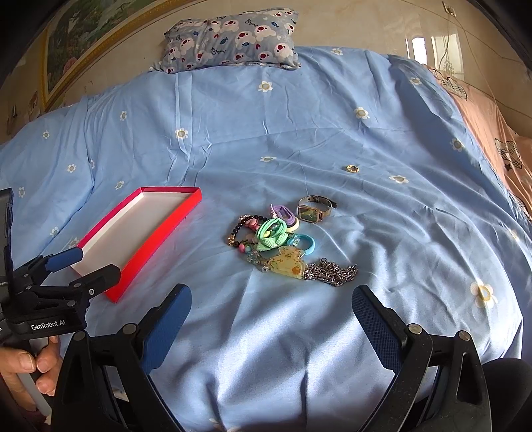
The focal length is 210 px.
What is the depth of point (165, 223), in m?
0.320
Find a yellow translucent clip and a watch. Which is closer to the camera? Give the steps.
Yellow translucent clip: at (288, 266), depth ≈ 21.5 cm
Watch: at (313, 209), depth ≈ 29.9 cm
Comparison: 21.5 < 29.9
Closer to the camera: yellow translucent clip
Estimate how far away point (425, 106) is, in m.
0.427
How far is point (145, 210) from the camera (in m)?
0.416
